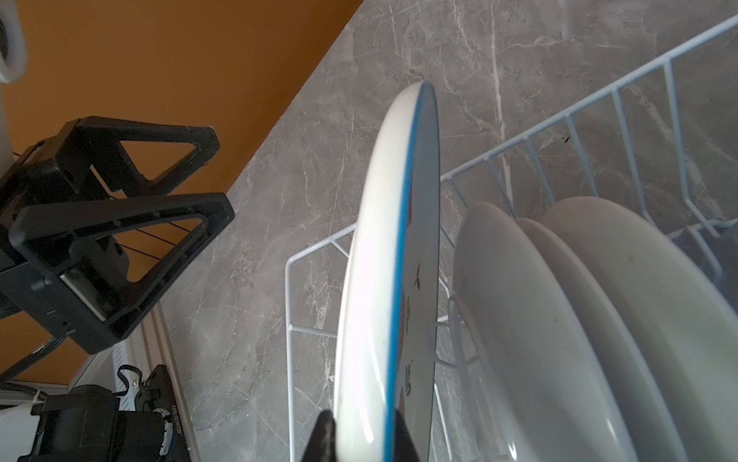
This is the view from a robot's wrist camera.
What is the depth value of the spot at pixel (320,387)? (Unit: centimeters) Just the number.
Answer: 37.4
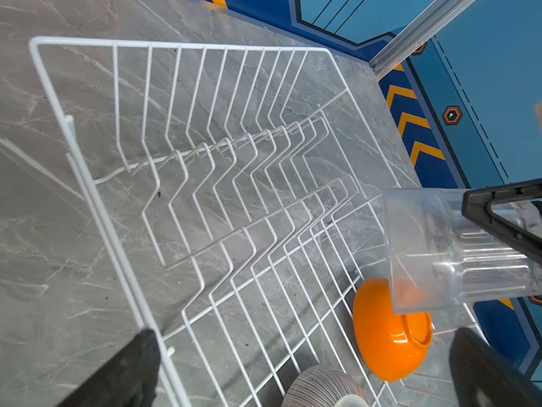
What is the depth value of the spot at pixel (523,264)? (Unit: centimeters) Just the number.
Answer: 16.7
